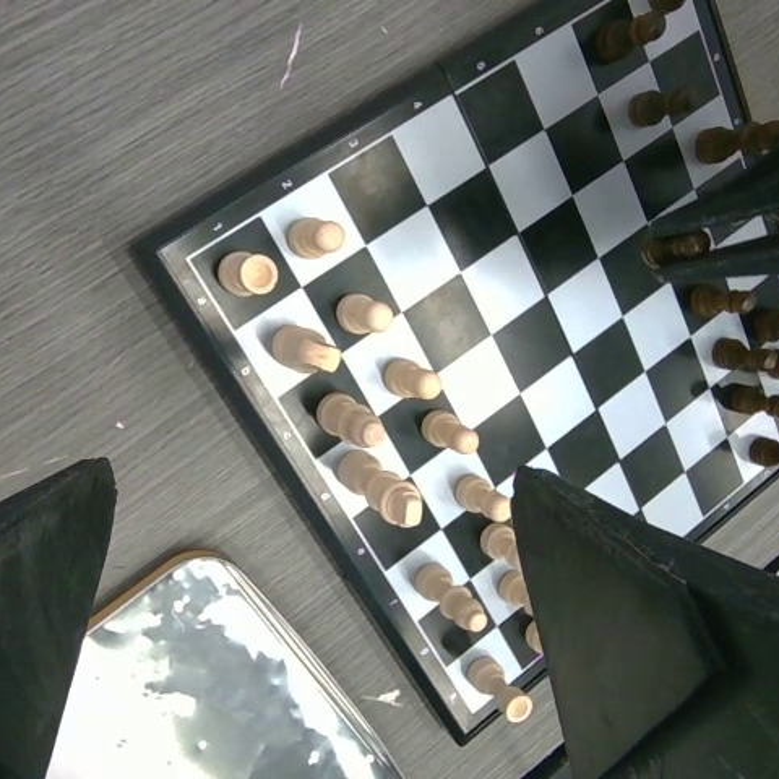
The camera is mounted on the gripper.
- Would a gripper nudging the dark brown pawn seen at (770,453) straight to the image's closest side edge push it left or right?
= right
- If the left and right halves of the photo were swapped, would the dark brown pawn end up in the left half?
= yes
